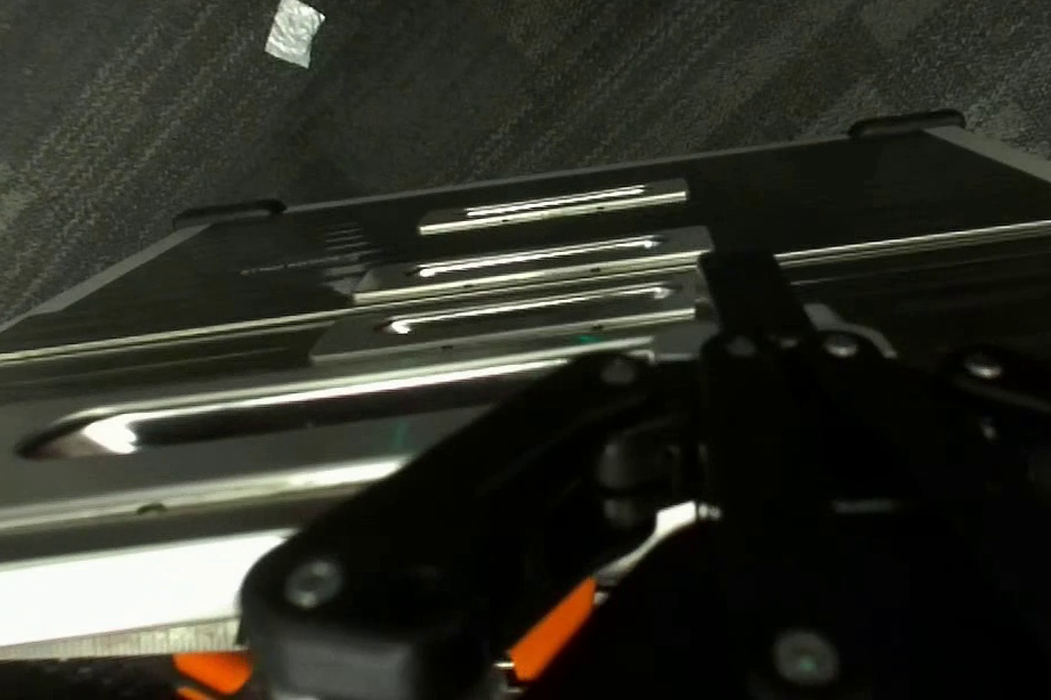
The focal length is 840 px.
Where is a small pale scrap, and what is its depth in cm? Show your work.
Position in the image: (294, 31)
Endpoints: (285, 60), (303, 4)
Span in pixels = sqrt((303 - 285)**2 + (60 - 4)**2) = 59 px
Real span ~ 6.6 cm
Distance from the camera = focal length * real span / span in pixels = 840 * 6.6 / 59 = 94.0 cm
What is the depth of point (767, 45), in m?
0.909
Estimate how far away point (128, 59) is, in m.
0.955
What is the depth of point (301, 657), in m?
0.079
